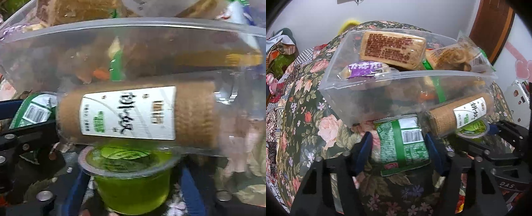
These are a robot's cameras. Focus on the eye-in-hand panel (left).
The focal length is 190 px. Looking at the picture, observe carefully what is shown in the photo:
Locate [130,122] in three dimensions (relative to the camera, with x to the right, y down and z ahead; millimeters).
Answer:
(-1, 7, 94)

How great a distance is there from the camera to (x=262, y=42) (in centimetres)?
7.2

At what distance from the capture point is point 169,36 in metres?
0.09

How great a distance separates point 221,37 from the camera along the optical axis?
0.259 feet

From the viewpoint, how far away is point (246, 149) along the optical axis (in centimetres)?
11.5

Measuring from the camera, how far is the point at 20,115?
0.15 meters

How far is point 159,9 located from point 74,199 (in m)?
0.10

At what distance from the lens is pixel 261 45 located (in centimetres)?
7.4

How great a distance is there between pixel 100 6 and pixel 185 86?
4.22 inches

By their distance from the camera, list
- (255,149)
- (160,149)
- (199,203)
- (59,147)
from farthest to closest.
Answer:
(59,147) > (255,149) > (160,149) > (199,203)

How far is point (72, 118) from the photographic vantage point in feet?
0.39

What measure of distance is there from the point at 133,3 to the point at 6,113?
155 millimetres

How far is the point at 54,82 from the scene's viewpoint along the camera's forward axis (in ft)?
0.53

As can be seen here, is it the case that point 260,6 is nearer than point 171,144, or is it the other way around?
point 171,144

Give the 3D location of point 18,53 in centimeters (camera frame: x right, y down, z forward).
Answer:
(-9.3, -4.5, 13.5)

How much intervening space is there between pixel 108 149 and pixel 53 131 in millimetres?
54

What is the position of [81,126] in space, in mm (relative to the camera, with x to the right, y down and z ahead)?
(-31, 11, 114)

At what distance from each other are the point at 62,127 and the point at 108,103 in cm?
4.5

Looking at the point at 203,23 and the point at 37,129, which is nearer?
the point at 203,23

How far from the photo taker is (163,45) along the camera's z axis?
0.10 m

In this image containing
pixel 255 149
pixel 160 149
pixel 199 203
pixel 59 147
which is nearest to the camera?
pixel 199 203

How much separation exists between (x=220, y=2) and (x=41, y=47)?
4.58 inches

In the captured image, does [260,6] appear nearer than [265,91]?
No
